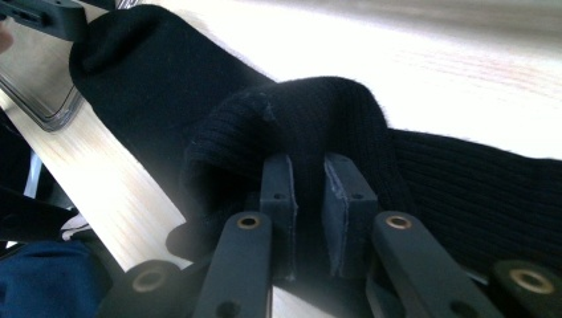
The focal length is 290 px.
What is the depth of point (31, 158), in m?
1.24
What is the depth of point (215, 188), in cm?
11.4
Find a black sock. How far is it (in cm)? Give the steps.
Pixel: (153, 73)
Edge pixels: (117, 135), (196, 31)
Span in the image = √((196 − 117)² + (135 − 31)²) = 131 px
Actual span ≈ 8.4 cm
Depth = focal length × actual span / span in the image = 290 × 8.4 / 131 = 18.6 cm
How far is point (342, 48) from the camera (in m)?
0.13
